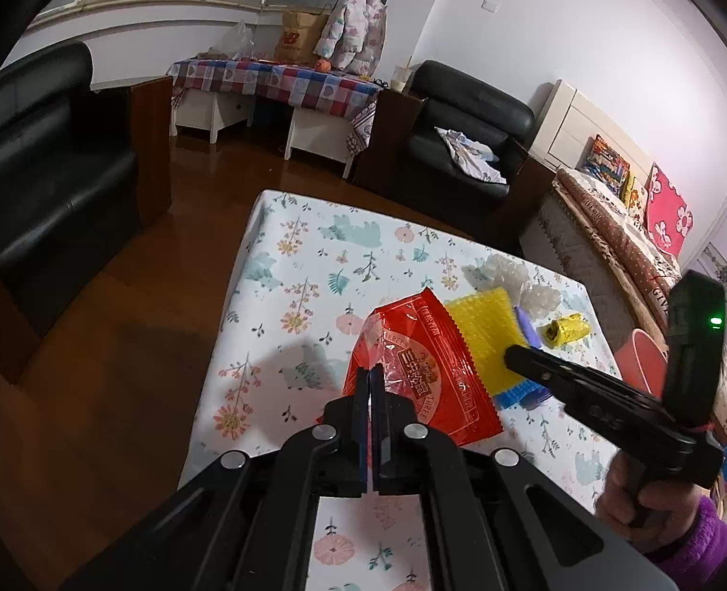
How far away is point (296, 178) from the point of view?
134.6cm

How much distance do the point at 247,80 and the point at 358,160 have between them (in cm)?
75.9

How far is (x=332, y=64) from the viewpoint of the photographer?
129.2 cm

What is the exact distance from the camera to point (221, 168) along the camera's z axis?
124.8 cm

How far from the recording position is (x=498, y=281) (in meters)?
0.30

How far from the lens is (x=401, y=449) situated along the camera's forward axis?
0.247 ft

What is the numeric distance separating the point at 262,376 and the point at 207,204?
1.13m

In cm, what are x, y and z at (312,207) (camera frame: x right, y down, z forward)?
(-5.6, -9.6, 30.8)

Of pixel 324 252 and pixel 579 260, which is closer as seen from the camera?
pixel 324 252

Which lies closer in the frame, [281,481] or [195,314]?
[281,481]

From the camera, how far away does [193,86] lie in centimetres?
113.0

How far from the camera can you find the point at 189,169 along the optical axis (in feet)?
3.89

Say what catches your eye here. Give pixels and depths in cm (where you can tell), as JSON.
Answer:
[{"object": "pink bin", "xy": [640, 361]}, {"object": "floral table", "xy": [291, 280], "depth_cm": 24.3}, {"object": "red snack wrapper", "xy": [429, 366], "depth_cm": 14.9}]

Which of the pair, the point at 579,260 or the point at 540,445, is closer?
the point at 540,445

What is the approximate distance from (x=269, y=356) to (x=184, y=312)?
2.231 feet

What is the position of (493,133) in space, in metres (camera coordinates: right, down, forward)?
(0.757, -0.958, 1.407)

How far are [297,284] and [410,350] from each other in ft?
0.41

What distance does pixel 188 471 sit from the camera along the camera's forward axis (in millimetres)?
120
